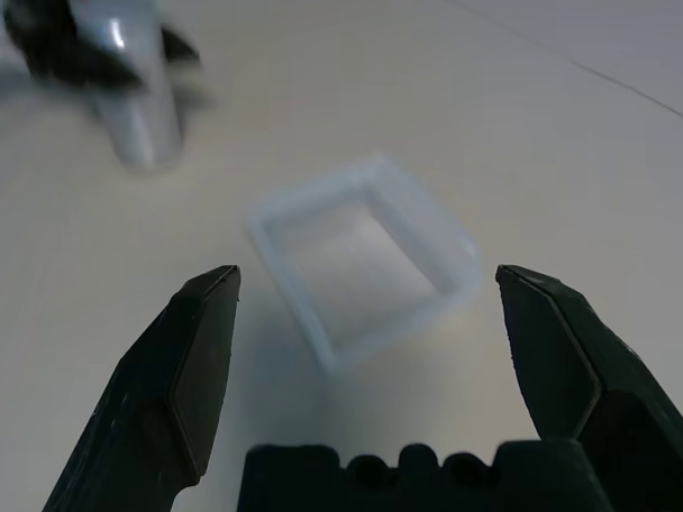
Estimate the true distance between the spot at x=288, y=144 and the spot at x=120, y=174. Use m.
0.130 metres
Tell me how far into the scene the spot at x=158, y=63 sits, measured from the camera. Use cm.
29.3 centimetres
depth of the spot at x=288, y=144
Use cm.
35.7 centimetres
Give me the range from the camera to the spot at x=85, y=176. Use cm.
33.2 centimetres
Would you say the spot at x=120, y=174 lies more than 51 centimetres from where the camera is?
no
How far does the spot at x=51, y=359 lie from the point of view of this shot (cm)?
23.5 centimetres
